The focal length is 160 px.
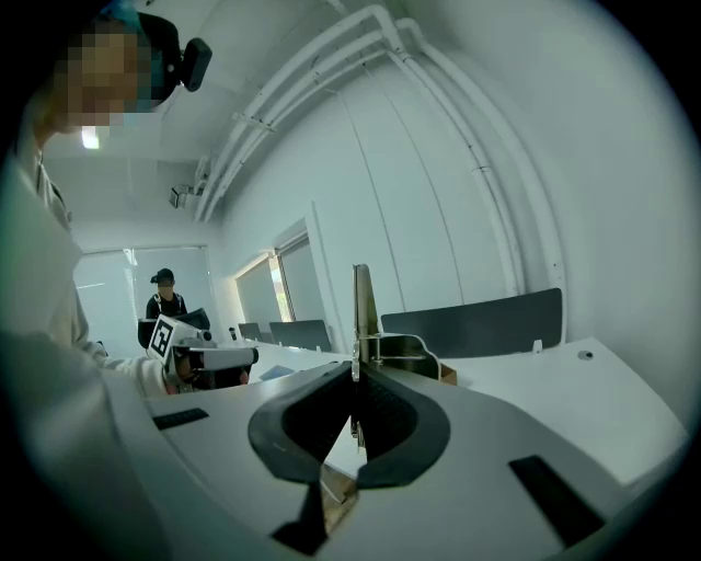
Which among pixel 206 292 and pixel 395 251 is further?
pixel 206 292

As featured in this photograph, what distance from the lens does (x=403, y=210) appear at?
816 millimetres

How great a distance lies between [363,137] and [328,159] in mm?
300

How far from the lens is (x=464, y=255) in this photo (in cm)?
68.1

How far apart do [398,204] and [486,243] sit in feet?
1.595

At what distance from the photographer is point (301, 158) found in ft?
3.880

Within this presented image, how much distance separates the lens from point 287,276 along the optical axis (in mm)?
1667

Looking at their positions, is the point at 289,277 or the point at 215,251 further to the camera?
the point at 215,251

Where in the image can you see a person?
[165, 293]

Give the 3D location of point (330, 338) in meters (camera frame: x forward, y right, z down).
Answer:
(1.151, -0.154, 0.412)

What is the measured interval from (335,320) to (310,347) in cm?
31.5

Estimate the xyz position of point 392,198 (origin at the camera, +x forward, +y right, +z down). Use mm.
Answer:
(839, 226, -454)

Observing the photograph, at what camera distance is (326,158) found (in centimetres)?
104.3

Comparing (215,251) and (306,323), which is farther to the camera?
(215,251)

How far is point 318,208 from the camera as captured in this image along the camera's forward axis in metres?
1.129

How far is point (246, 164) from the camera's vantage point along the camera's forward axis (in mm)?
1766

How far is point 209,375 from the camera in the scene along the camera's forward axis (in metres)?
0.196

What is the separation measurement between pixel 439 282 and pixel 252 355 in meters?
0.806
